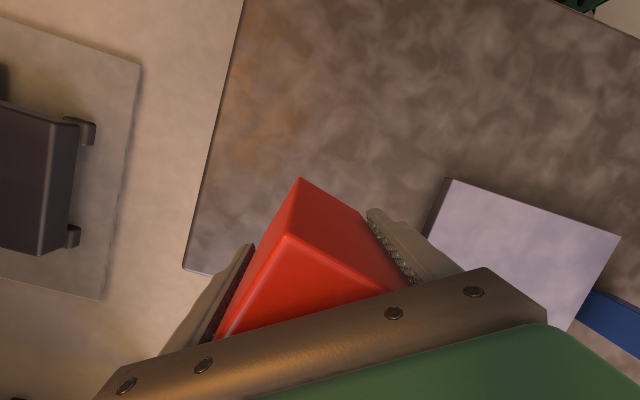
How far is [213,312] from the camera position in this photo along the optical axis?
107 millimetres

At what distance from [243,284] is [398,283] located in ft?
0.208

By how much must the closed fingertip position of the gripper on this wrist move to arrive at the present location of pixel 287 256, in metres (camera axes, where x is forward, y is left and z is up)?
(-0.107, 0.005, 0.013)

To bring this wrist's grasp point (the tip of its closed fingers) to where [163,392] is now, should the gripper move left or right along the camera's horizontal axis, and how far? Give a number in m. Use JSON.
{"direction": "left", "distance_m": 0.032}

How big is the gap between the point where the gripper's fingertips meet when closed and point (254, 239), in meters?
0.237

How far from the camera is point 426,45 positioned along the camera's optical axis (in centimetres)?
34.8

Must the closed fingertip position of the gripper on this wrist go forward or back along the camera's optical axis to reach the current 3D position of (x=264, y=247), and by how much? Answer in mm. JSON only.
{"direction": "back", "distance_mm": 70}

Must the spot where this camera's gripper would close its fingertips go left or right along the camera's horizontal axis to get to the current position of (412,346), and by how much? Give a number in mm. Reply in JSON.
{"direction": "right", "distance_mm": 24}

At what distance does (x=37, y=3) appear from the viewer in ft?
2.206

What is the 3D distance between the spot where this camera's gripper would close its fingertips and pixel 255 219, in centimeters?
22.7

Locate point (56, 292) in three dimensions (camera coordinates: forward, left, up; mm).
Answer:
(845, 893, -313)

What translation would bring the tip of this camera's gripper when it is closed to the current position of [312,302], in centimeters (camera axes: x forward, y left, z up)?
(-10.3, -0.2, -0.3)

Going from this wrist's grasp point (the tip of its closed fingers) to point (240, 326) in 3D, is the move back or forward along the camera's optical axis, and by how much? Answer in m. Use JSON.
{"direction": "back", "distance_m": 0.102}

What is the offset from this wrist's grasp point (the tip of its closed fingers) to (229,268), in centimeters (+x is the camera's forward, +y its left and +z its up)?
(-3.8, 4.8, -0.9)

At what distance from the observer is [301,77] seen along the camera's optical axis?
1.148 feet

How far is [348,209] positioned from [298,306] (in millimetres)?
115

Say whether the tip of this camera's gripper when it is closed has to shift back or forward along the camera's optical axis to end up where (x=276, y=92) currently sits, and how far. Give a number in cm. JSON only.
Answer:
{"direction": "forward", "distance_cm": 16.9}

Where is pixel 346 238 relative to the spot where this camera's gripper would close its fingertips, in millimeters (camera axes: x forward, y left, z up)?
(-75, -16, 14)

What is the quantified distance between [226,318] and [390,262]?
0.072m

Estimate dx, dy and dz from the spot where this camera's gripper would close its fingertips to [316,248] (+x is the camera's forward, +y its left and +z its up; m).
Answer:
(-0.106, -0.004, 0.015)
